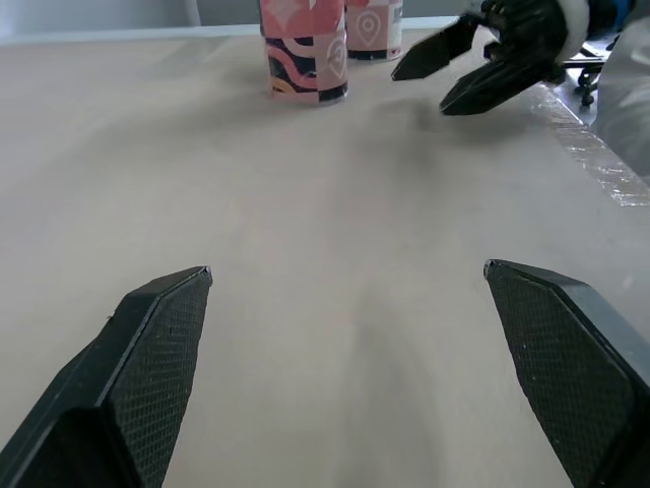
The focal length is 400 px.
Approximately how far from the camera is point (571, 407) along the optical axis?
69 millimetres

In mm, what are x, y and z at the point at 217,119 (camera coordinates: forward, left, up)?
(332, 90, 103)

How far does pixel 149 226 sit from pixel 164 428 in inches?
6.42

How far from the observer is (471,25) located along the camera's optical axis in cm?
30.7

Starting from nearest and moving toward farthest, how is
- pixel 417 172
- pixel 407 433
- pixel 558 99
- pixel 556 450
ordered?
pixel 556 450 → pixel 407 433 → pixel 417 172 → pixel 558 99

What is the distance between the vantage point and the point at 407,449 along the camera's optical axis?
114mm

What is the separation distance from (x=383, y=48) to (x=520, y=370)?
1.396 ft

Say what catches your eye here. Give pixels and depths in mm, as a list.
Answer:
- tubes (306, 52): 309 mm

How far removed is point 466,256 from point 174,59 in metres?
0.492

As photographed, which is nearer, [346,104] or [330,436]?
[330,436]

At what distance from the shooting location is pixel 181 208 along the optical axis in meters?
0.224

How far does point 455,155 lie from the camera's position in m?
0.256

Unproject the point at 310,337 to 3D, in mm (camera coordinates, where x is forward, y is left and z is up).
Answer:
(147, 6, -34)

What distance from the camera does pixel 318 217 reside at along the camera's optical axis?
209mm

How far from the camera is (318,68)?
31.7cm

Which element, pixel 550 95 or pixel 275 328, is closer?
pixel 275 328

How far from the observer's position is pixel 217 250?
0.629 feet

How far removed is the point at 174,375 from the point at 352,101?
31.4 cm
